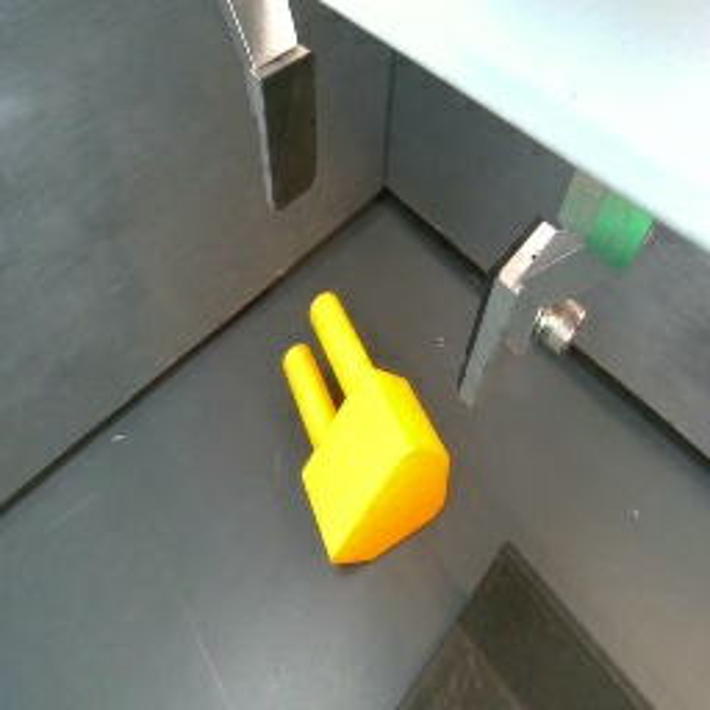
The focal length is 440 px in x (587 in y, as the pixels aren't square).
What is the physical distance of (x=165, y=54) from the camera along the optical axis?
279 mm

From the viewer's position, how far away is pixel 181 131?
0.936 ft

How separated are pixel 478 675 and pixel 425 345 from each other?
151 mm

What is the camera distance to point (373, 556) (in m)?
0.22

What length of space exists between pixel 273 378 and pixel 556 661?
195 millimetres

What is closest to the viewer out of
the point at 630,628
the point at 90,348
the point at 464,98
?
the point at 630,628

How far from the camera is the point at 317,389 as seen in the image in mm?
247

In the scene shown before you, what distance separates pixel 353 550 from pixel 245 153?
0.21 meters

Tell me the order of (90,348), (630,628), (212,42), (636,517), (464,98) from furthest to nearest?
1. (464,98)
2. (212,42)
3. (90,348)
4. (636,517)
5. (630,628)

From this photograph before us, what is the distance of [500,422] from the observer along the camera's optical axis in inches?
10.42

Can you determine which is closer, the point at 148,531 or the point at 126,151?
the point at 148,531

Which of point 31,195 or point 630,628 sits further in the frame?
point 31,195

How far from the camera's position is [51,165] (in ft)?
0.84

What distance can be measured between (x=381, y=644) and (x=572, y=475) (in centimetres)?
12.9

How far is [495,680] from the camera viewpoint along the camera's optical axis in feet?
0.65

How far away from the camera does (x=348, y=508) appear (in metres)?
0.20

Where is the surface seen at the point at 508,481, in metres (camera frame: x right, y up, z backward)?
(0.093, -0.053, -0.248)

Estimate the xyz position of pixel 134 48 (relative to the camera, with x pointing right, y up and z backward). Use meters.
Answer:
(-0.134, 0.147, -0.271)

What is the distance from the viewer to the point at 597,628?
0.692 ft

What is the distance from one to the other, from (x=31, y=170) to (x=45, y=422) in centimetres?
11.3

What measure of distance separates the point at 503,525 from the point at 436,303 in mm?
124

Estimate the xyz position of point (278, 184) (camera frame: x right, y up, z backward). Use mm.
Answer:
(-26, 50, -166)

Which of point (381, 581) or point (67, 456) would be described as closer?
point (381, 581)
